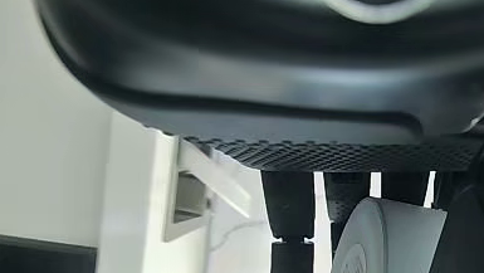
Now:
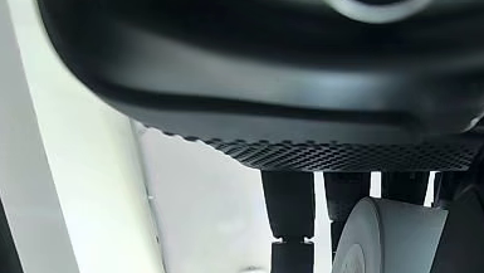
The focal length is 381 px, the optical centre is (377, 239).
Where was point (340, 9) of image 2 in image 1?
moved
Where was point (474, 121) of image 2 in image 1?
on the gripper
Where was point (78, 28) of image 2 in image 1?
on the gripper
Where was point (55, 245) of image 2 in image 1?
out of view
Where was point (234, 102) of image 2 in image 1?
on the gripper
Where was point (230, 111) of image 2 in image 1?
on the gripper
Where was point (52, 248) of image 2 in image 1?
out of view
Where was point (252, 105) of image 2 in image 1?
on the gripper
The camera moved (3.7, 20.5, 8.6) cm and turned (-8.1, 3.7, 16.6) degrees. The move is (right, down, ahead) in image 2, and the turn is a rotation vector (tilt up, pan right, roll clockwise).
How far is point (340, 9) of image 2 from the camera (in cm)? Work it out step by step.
Same point in image 1: it moved, so can't triangulate
Depth by eye ≈ 5.1 cm
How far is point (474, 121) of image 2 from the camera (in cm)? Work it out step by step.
Same point in image 1: it moves with the camera, so can't triangulate
Depth by eye ≈ 6.5 cm
